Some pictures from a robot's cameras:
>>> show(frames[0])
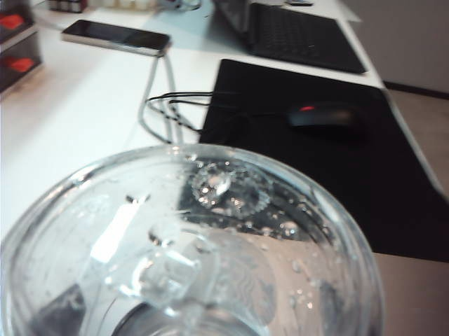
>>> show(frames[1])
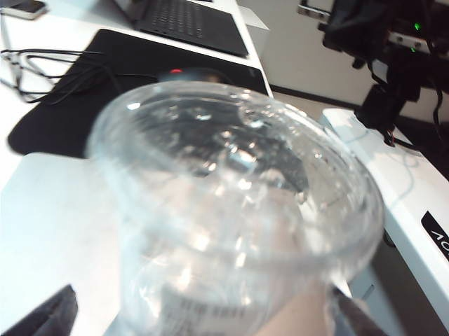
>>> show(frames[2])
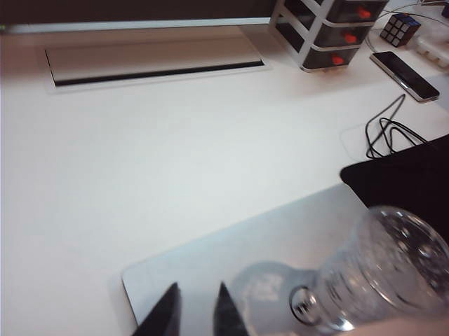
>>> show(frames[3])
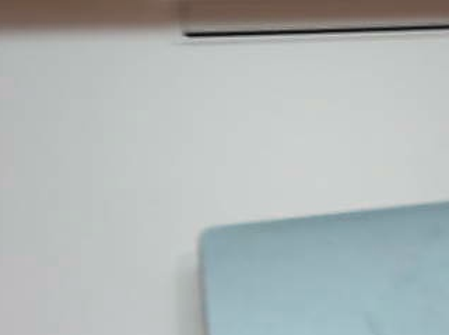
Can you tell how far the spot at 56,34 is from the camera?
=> 61.5 cm
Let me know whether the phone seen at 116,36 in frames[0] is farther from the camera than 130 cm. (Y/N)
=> N
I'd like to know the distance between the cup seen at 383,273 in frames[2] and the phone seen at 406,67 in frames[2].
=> 66.1 cm
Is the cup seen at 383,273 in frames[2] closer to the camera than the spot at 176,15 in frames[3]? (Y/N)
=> Y
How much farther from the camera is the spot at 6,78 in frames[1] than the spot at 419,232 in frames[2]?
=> 8.2 cm
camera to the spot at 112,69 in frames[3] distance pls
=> 55.7 cm
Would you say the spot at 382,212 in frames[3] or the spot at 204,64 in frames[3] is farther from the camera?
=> the spot at 204,64 in frames[3]
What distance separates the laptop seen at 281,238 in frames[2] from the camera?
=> 37.6 cm
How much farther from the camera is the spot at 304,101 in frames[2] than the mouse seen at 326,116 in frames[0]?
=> 17.9 cm
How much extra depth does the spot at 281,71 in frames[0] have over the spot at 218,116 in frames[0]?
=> 13.3 cm
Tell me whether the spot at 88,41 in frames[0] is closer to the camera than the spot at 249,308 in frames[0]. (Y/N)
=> N
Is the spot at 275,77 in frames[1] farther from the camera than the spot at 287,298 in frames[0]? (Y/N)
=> Y
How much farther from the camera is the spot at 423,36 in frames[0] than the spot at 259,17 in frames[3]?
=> 141.8 cm
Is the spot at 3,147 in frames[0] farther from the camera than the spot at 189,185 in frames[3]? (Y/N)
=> N
